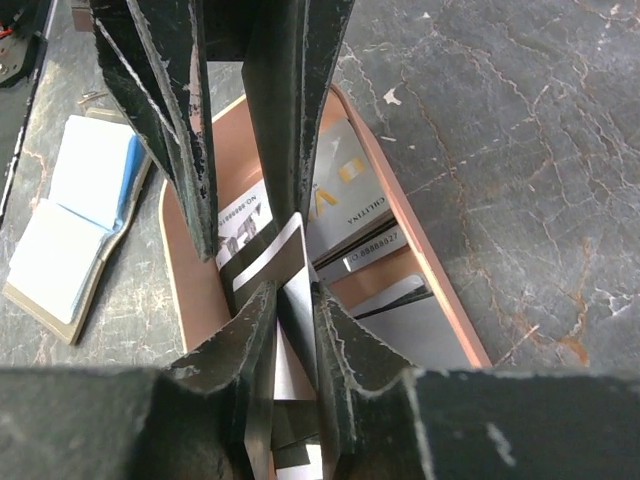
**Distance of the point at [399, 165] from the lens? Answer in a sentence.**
It's about 0.199 m away.

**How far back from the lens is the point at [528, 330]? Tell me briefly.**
Around 0.155 m.

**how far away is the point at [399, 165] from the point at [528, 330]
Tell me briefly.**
Just about 0.087 m.

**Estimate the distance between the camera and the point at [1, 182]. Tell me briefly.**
Estimated at 0.382 m.

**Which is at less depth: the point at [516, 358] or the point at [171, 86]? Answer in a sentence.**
That's the point at [171, 86].

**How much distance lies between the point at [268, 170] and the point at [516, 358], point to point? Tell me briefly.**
0.109 m or so.

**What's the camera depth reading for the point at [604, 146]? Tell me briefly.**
Maybe 0.162 m.

